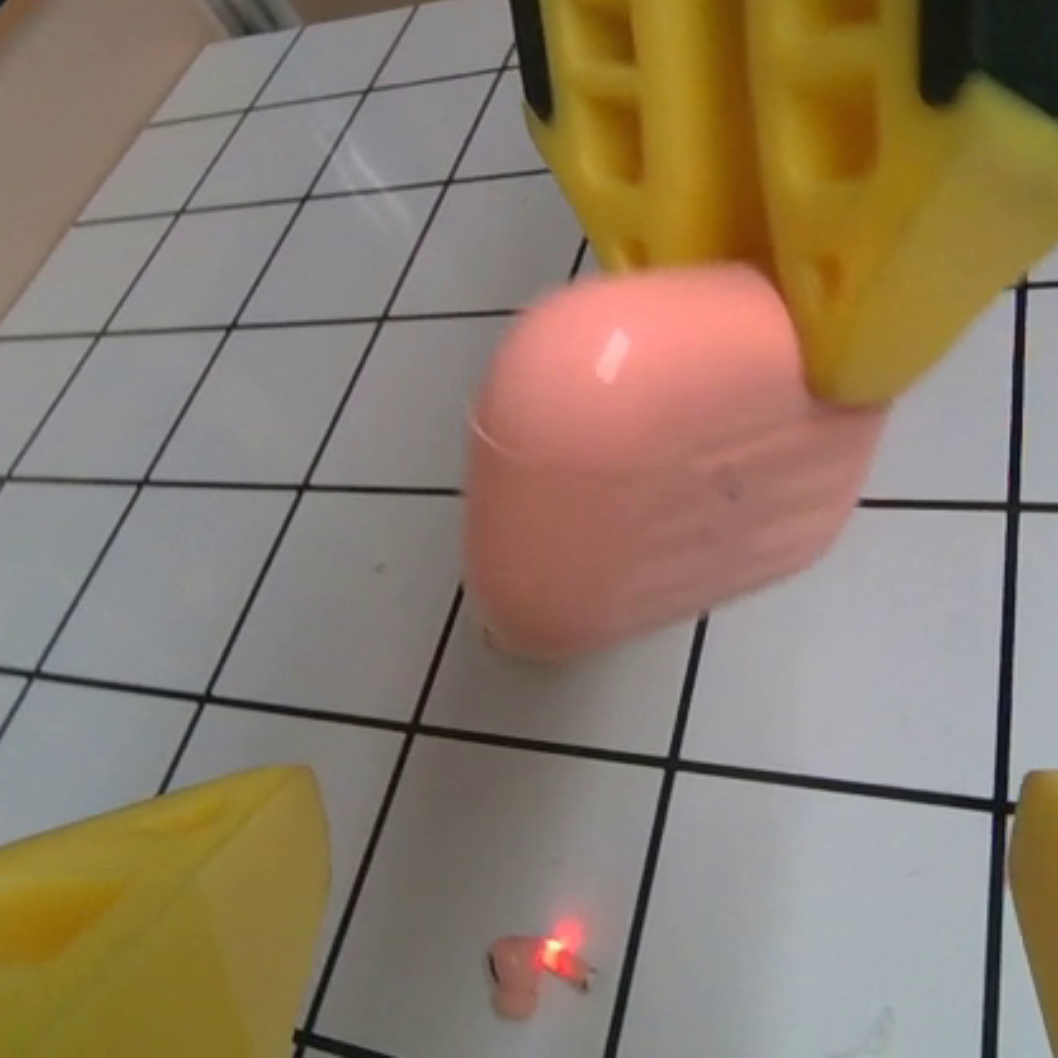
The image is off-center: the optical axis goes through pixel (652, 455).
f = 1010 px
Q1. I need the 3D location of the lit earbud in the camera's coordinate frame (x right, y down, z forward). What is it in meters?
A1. (-0.035, 0.151, 0.295)

